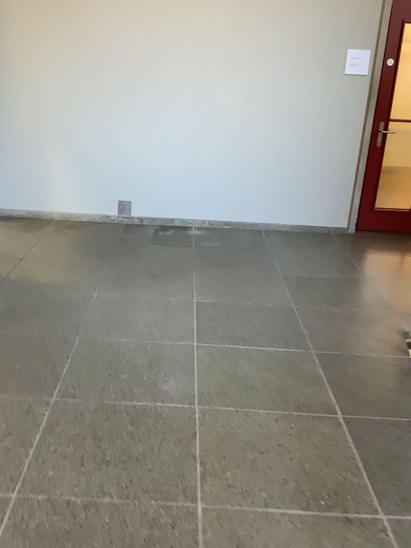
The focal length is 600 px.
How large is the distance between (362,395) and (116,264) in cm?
230

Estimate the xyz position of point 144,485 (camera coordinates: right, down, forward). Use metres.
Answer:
(-0.24, 0.82, 2.32)

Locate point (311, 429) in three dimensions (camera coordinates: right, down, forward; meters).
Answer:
(0.48, 0.71, 2.78)

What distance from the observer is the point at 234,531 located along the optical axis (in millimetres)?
2138

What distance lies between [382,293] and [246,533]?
2.78 metres

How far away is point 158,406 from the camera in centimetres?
285

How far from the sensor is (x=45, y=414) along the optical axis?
2.71m

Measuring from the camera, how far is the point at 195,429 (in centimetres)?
270

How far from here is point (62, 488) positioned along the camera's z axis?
7.41 ft

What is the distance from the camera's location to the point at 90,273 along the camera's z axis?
4488mm

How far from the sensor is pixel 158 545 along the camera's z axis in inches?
80.4

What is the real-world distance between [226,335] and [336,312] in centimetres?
89

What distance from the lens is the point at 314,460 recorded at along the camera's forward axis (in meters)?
2.56

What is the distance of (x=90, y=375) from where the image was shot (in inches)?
121

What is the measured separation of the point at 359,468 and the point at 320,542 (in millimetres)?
493

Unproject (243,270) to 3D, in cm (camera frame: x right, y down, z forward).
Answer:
(30, -3, 478)
